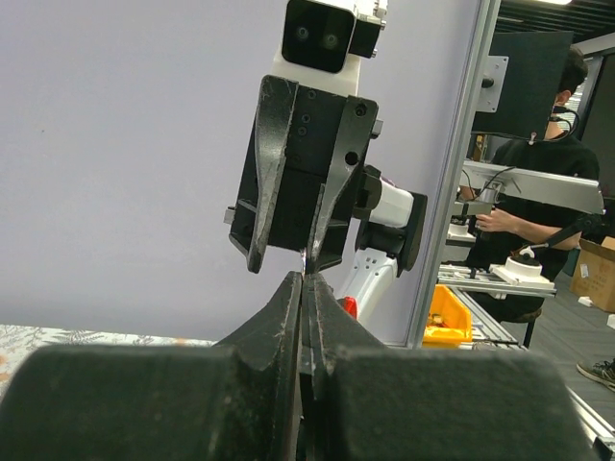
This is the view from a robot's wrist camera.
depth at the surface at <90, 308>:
78.6 centimeters.
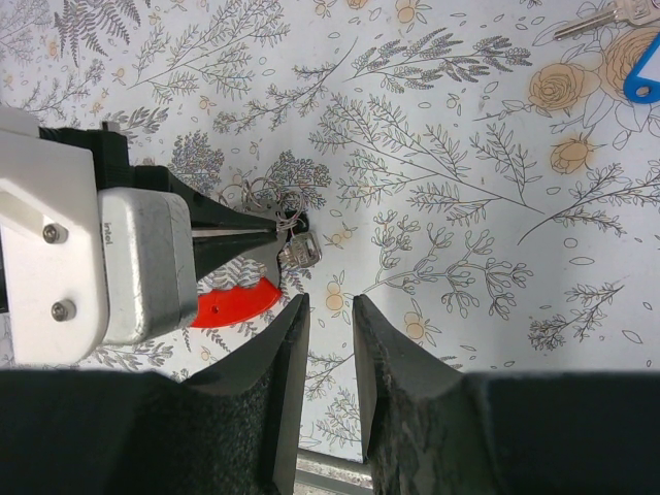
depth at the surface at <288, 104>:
29.4 centimeters.
